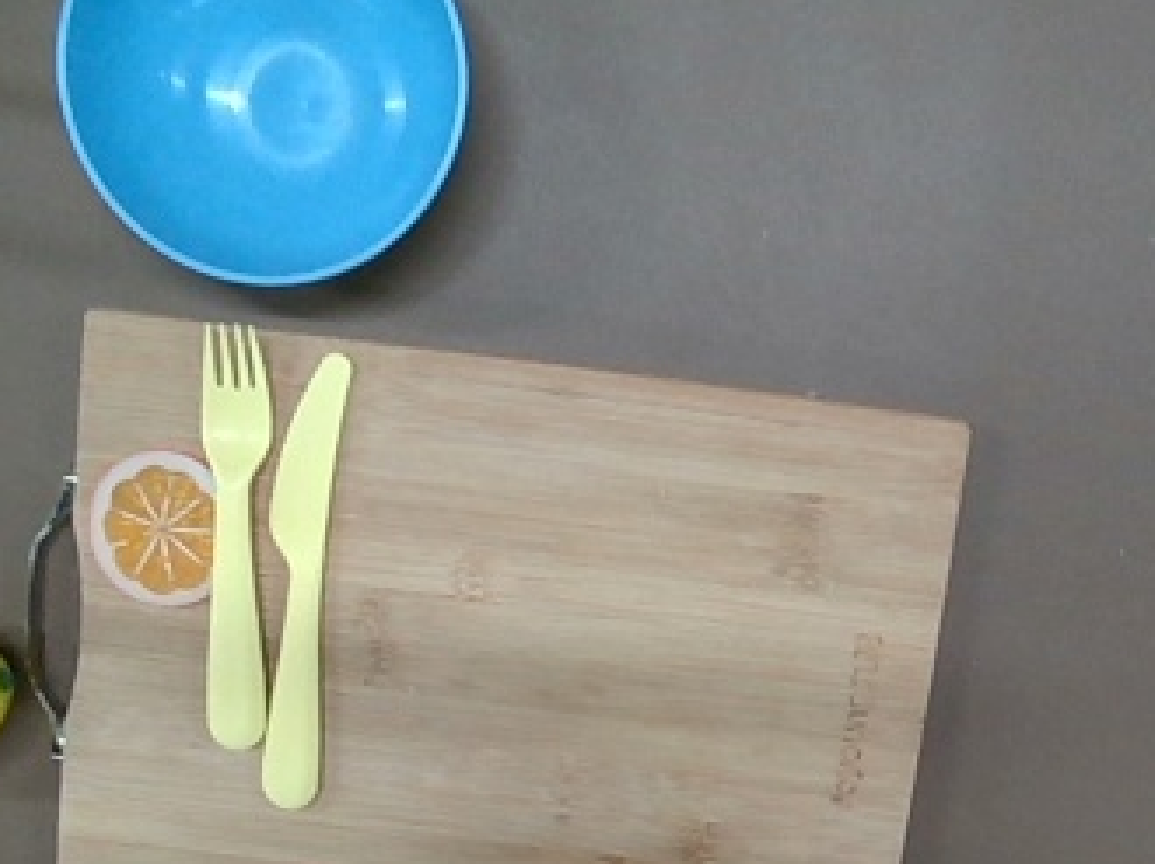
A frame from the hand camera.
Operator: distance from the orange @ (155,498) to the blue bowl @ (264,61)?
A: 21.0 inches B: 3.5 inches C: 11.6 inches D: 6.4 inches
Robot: D
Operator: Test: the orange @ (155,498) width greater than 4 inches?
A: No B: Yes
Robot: A
